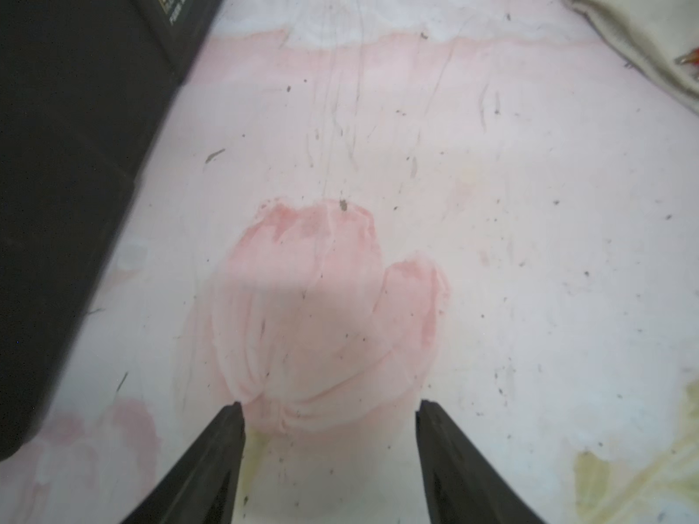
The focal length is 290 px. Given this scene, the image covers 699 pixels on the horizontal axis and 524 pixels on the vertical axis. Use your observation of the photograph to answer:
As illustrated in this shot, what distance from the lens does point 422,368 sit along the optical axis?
0.13 metres

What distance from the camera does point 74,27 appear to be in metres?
0.10

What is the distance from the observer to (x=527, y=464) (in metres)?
0.12

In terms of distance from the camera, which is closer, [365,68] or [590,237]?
[590,237]

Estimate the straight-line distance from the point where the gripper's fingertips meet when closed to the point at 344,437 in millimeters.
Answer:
35

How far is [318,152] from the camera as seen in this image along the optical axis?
0.553 feet

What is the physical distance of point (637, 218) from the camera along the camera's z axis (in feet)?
0.50

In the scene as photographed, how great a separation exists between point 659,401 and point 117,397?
23.2cm

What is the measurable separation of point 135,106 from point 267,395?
0.15 meters

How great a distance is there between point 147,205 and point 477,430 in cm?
19.5

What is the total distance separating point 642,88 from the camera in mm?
177

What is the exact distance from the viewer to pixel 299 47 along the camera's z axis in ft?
0.64

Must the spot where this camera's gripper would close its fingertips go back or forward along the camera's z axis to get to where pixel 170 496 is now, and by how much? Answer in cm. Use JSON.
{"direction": "back", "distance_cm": 3.6}

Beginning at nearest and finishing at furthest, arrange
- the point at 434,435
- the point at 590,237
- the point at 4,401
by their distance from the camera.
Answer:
the point at 434,435 < the point at 4,401 < the point at 590,237

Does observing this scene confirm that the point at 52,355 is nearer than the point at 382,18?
Yes

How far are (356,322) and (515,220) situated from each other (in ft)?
0.31

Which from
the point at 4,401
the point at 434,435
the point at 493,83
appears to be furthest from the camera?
the point at 493,83

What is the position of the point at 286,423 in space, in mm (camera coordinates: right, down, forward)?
(-27, 65, 126)

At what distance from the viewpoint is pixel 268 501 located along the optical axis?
4.64 inches

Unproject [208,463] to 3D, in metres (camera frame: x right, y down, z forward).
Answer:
(-0.034, 0.045, 0.069)

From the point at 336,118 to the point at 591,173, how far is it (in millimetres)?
140

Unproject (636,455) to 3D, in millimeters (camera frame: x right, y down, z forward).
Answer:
(111, 70, 123)

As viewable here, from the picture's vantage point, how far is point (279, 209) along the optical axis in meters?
0.16

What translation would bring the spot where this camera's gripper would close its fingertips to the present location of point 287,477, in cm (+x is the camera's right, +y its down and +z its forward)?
(-2.0, 3.4, 2.4)

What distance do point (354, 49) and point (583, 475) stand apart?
237mm

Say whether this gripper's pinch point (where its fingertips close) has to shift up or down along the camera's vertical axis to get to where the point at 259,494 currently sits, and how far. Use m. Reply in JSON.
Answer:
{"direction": "down", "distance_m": 0.040}

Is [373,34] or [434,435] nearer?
[434,435]
